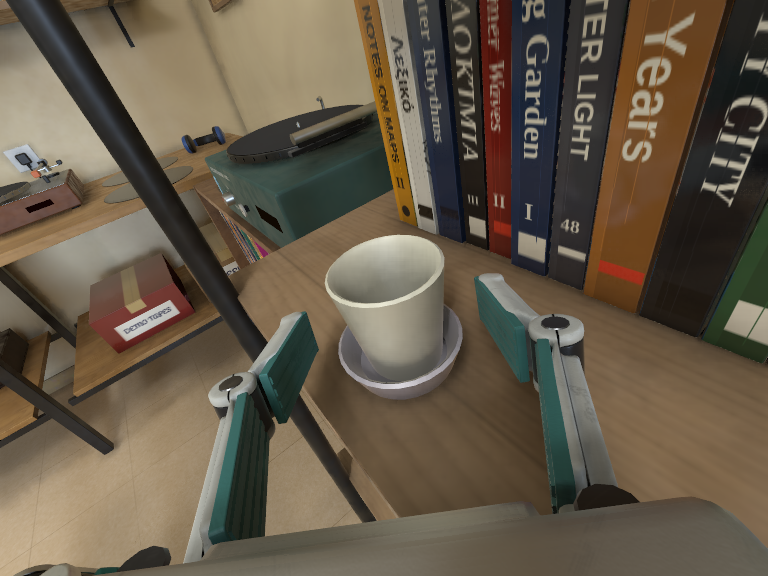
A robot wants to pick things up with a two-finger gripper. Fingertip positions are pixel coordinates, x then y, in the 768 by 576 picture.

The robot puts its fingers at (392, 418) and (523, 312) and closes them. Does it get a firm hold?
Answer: No

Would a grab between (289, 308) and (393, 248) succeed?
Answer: No

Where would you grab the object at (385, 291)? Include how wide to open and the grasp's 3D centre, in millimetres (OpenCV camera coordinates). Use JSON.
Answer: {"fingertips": [[322, 334], [469, 295]], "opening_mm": 81, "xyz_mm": [7, 15, 186]}

